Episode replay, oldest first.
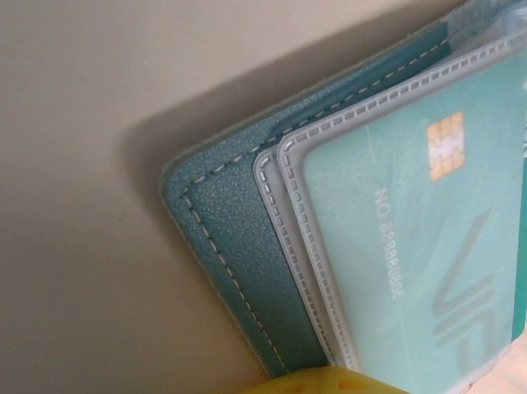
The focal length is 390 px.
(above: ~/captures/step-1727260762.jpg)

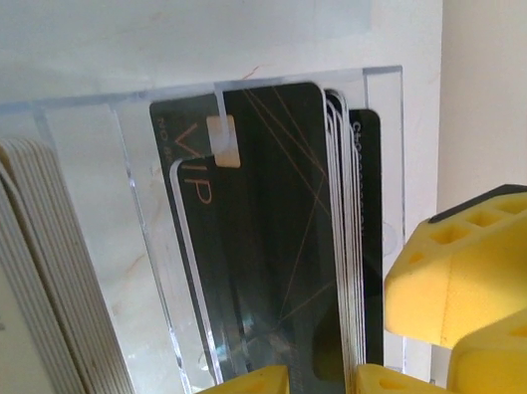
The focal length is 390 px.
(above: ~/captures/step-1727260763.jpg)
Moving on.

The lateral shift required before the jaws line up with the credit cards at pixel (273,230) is 1.0 cm to the left.
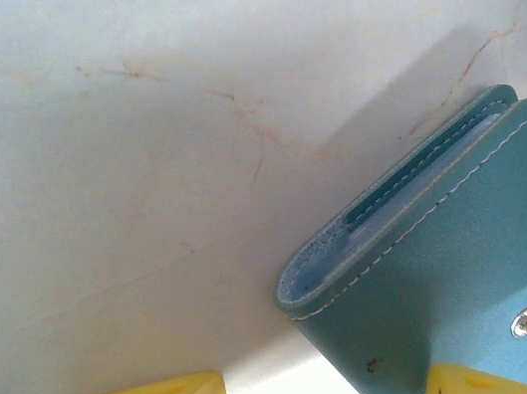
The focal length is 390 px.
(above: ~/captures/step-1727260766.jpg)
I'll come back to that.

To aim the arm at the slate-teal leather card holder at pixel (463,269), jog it 3.3 cm to the right and 2.7 cm up.
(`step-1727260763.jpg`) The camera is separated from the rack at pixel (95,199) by 13.4 cm.
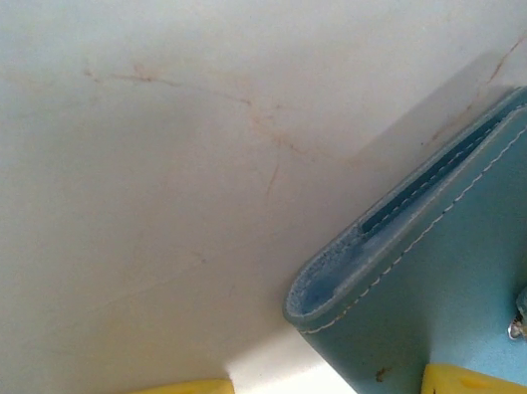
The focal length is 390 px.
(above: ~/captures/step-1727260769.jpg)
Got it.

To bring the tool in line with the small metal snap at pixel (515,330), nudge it right.
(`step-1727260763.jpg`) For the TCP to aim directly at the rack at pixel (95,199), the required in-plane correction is 7.8 cm to the left and 2.6 cm up.
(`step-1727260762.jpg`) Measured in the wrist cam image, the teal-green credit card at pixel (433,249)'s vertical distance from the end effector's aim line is 3.4 cm up.
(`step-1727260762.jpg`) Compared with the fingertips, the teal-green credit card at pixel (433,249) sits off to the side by 2.4 cm to the right.
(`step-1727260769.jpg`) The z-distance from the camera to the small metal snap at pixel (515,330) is 10.2 cm.
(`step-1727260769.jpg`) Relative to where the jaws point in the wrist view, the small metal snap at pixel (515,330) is 0.6 cm up.
